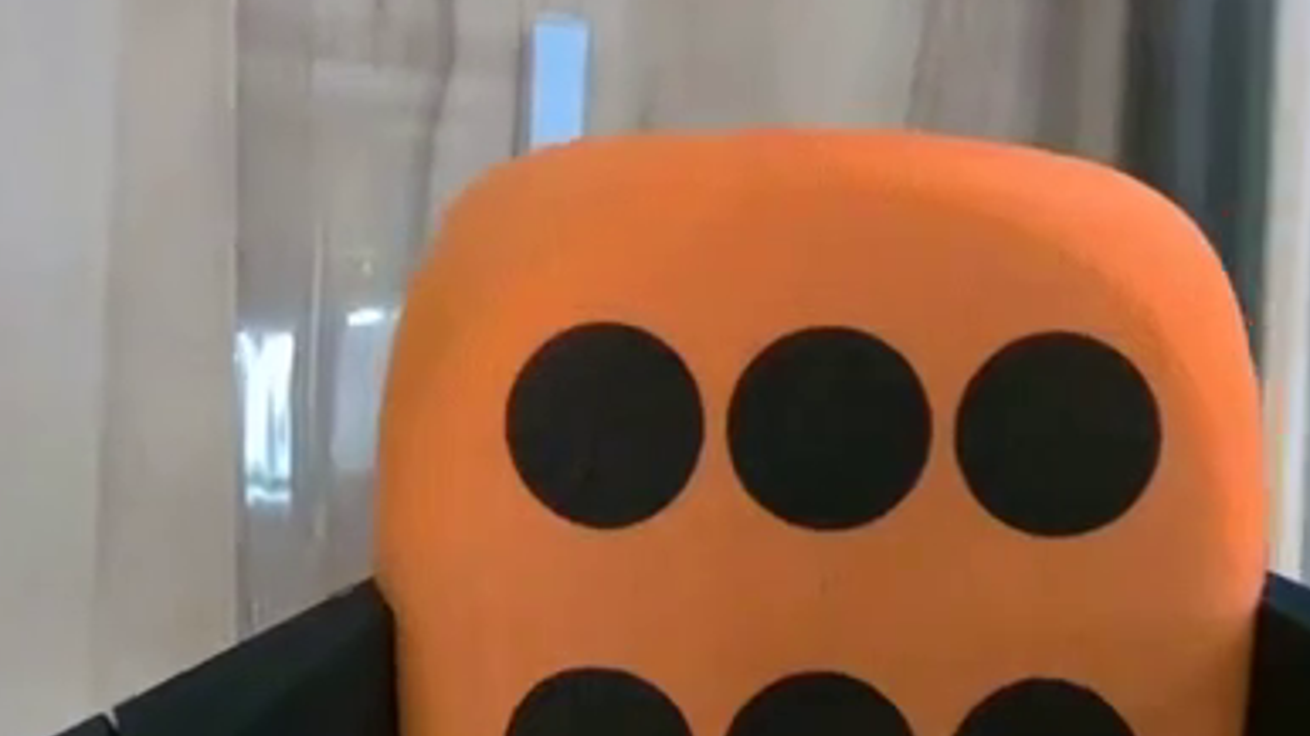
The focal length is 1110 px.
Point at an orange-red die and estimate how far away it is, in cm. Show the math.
Pixel: (819, 449)
Opposite edges: (381, 578), (1260, 578)
Span in the image = 1260 - 381 = 879 px
Real span ~ 7.3 cm
Distance = focal length * real span / span in the image = 1110 * 7.3 / 879 = 9.2 cm
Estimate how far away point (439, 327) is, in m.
0.09
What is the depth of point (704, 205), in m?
0.09
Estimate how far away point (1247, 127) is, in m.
0.20
